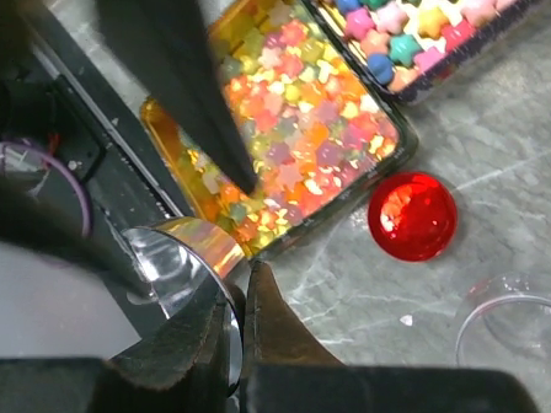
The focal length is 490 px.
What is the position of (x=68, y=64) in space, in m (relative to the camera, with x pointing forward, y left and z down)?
(0.534, 0.232, -0.159)

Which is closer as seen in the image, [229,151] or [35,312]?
[229,151]

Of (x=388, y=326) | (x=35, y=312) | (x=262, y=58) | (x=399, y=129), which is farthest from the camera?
(x=35, y=312)

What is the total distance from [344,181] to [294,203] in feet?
0.155

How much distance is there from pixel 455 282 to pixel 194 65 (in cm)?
29.2

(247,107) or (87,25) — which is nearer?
(247,107)

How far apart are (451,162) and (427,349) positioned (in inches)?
5.54

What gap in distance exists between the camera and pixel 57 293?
55.3cm

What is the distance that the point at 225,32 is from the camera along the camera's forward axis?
0.396m

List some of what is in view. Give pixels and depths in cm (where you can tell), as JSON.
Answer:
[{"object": "shiny metal scoop", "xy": [178, 266], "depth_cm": 13.6}, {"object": "red lid", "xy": [413, 216], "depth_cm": 35.8}, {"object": "clear round jar", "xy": [533, 339]}, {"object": "gold tray", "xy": [305, 130], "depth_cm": 39.3}]

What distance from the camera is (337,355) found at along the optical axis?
0.399 meters

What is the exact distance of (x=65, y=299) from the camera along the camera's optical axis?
54.7 centimetres

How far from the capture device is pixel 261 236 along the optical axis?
16.40 inches

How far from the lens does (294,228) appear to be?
35.4 cm

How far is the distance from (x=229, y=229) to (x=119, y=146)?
168 millimetres

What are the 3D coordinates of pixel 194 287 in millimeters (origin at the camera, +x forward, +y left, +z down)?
(133, 22, 22)

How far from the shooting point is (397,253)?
0.362 meters

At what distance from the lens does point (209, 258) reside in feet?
0.416
